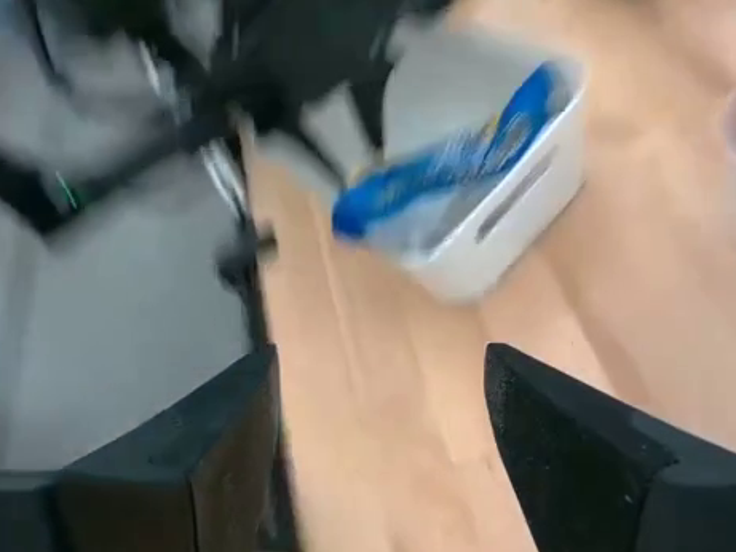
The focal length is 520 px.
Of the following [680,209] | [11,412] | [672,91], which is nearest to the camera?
[680,209]

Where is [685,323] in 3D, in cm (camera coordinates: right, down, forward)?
(16.0, 2.4, 26.8)

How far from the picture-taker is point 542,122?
253 millimetres

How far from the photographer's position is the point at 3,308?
2.227 meters

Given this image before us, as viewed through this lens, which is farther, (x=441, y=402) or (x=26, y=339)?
(x=26, y=339)

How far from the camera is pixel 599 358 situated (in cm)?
27.9

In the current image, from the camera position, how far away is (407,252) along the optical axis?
263mm

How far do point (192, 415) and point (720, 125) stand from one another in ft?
1.118

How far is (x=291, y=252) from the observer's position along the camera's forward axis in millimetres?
416

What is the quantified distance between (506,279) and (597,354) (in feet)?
0.224

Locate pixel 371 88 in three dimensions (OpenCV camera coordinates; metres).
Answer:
(0.001, -0.108, 0.299)

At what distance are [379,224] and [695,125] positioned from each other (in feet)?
0.665

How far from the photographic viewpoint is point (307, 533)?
0.308 metres

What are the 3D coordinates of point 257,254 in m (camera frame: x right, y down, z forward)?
(-0.091, -0.018, 0.422)

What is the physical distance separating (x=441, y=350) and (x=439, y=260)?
8.2cm

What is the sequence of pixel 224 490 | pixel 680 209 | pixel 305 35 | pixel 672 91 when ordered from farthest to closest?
pixel 672 91
pixel 680 209
pixel 305 35
pixel 224 490

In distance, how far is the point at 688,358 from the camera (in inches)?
10.27

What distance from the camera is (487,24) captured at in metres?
0.427

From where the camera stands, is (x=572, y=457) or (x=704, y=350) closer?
(x=572, y=457)

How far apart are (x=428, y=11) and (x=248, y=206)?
238 millimetres

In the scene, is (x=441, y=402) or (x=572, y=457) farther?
(x=441, y=402)

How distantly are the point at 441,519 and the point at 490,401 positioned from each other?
0.204m

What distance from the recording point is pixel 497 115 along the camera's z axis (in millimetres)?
255
